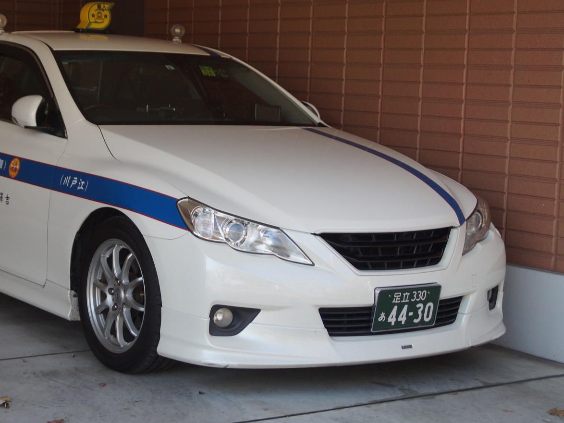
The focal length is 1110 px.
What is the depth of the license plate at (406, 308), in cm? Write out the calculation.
Edge pixels: (374, 310), (438, 305)
Physical size ~ 24.6 cm
Size in pixels = sqrt((438 - 374)**2 + (310 - 305)**2) = 64 px
Distance = focal length * physical size / size in pixels = 1110 * 24.6 / 64 = 426.7 cm
